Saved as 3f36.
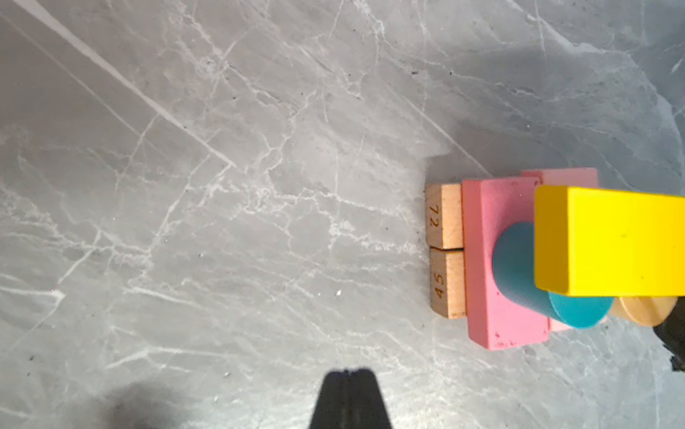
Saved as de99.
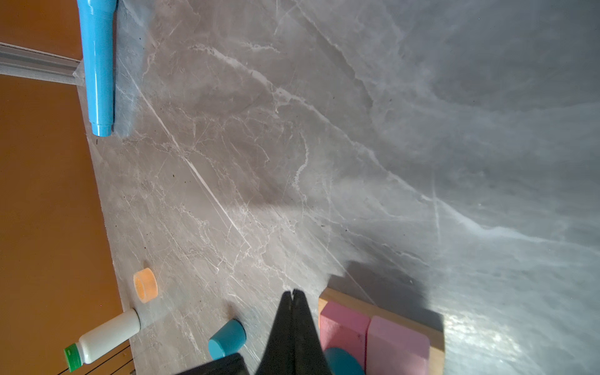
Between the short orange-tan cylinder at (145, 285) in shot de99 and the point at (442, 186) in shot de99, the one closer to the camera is the point at (442, 186) in shot de99.
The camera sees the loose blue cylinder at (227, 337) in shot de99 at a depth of 221 mm.
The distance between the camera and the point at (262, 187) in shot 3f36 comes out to 192 mm.
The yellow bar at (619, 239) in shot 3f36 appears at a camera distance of 152 mm.
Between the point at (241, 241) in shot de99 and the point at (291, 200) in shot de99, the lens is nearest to the point at (291, 200) in shot de99.
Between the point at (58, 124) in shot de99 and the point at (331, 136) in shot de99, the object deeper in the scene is the point at (58, 124) in shot de99.
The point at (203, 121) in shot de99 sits 224 mm from the camera.
